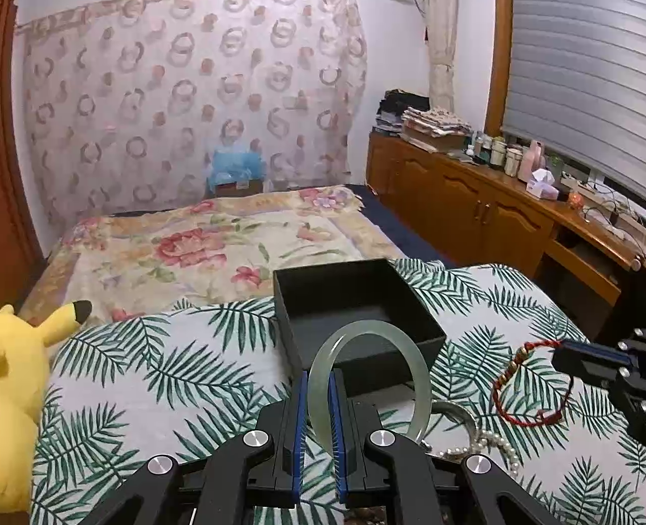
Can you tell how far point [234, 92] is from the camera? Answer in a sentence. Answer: The distance from the camera to point [234, 92] is 171.3 cm.
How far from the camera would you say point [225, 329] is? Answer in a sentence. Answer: Relative to the camera, point [225, 329] sits at a depth of 31.2 cm.
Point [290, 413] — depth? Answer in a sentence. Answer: The distance between the lens and point [290, 413] is 8.8 cm.
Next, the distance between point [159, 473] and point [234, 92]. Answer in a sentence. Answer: The distance from point [159, 473] to point [234, 92] is 208.1 cm.
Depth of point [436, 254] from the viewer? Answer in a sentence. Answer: Point [436, 254] sits 107.3 cm from the camera.
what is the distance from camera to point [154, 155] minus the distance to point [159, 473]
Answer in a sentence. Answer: Measured from the camera, point [154, 155] sits behind point [159, 473] by 163.0 cm.
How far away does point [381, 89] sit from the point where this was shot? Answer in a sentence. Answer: The photo places point [381, 89] at a depth of 202.2 cm.
